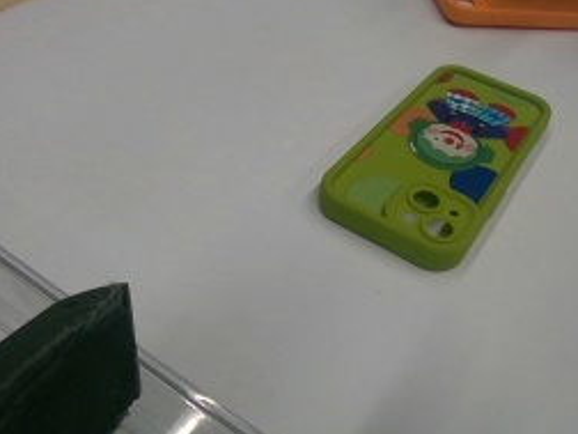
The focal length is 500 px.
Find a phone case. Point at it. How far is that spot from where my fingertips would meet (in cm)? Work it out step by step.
Where the fingertips would meet: pixel (380, 297), depth ≈ 11.2 cm
Phone case: pixel (414, 187), depth ≈ 23.6 cm
Forward = object depth - fingertip depth = 23.6 - 11.2 = 12.4 cm
Right of the fingertips ≈ 2.8 cm
Down from the fingertips ≈ -4.5 cm
Distance = √(forward² + right² + down²) = √(12.4² + 2.8² + (-4.5)²) = 13.5 cm
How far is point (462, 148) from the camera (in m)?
0.26
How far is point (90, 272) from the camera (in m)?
0.20
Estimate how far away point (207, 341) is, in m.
0.19
